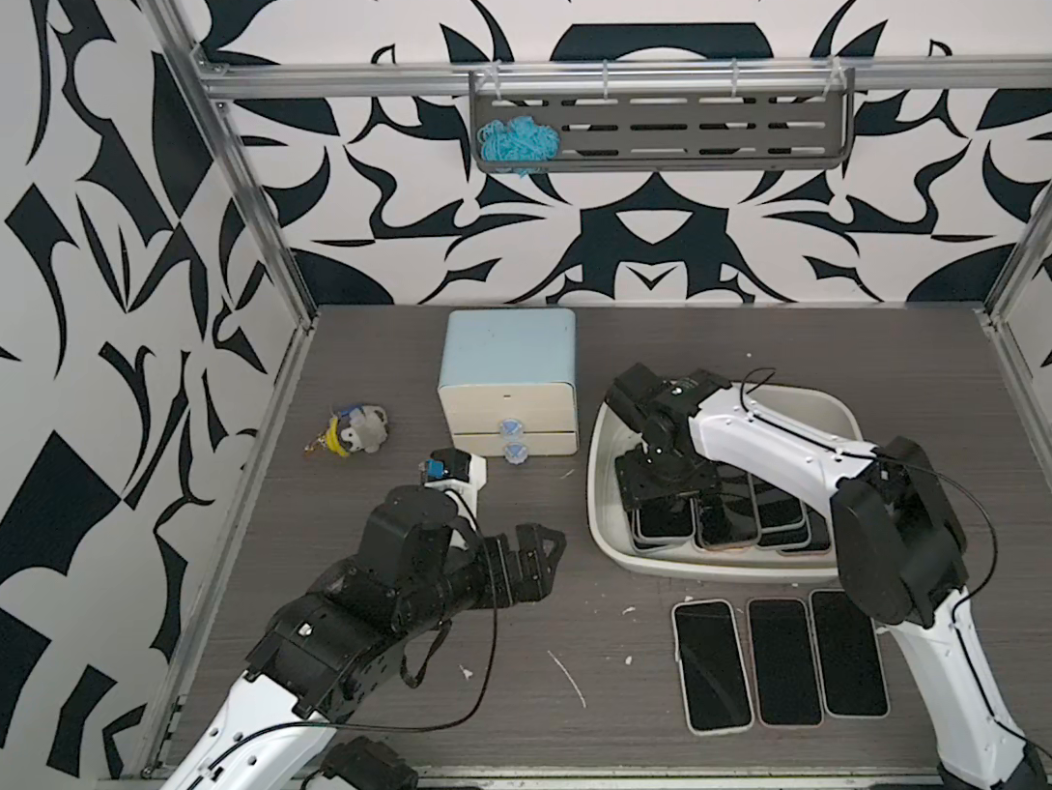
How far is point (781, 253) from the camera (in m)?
1.190
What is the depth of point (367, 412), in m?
1.021
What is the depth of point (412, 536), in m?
0.537
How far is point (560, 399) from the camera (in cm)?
93.7
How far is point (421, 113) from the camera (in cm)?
99.6
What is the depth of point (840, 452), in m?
0.610
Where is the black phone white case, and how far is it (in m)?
(782, 649), 0.862 m
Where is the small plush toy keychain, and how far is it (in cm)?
(358, 426), 101.4 cm
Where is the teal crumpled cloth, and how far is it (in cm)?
(520, 139), 92.2 cm
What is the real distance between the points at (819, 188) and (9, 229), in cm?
97.4
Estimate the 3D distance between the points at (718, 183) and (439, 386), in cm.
51.1
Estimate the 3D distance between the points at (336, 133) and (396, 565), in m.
0.718
